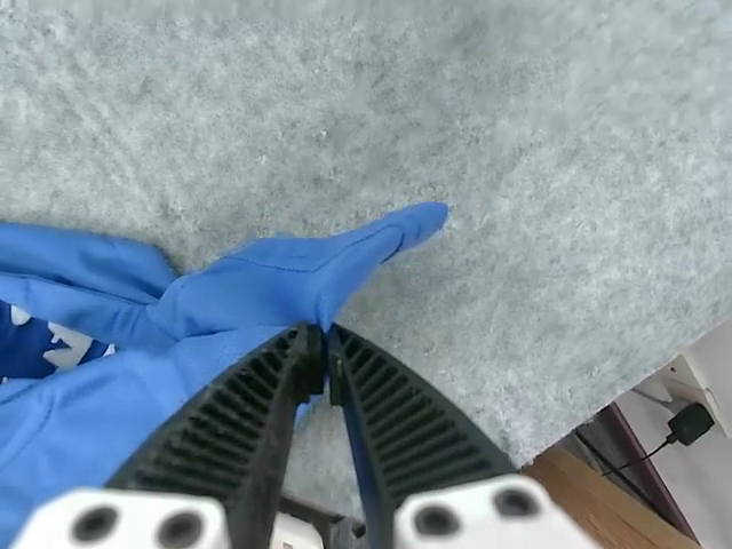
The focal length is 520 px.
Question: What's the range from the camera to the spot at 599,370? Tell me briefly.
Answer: The depth is 26.9cm.

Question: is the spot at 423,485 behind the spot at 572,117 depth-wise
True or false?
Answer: false

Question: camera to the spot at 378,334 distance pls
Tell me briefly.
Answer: The spot at 378,334 sits about 25.7cm away.

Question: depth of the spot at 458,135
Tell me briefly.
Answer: I'd say 26.0cm.

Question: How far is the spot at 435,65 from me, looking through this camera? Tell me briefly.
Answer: Looks like 25.8cm.

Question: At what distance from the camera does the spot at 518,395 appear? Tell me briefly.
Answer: The depth is 26.5cm.

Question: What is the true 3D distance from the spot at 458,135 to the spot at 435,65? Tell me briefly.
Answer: They're about 3.6cm apart.

